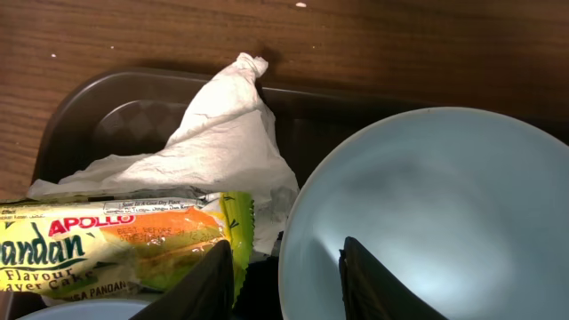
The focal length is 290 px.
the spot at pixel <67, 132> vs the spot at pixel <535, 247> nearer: The spot at pixel <535, 247>.
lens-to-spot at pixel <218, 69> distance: 16.5 centimetres.
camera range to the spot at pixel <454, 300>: 13.5 centimetres.
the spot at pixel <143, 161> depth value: 12.3 centimetres.
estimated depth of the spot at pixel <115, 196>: 11.9 centimetres.
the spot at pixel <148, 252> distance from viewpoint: 12.0 centimetres.
